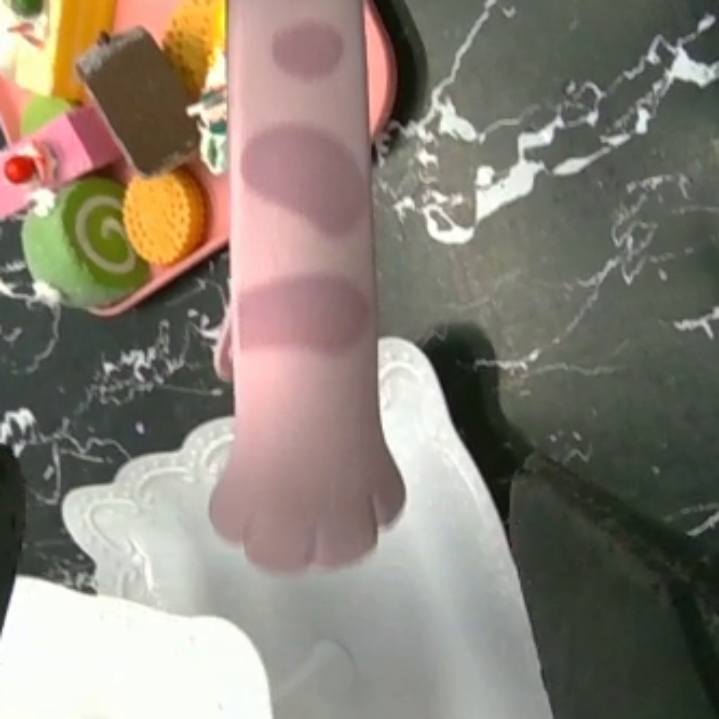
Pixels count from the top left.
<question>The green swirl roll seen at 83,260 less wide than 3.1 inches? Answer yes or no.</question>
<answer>yes</answer>
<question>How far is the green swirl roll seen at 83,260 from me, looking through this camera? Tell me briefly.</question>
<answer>About 17.0 inches.</answer>
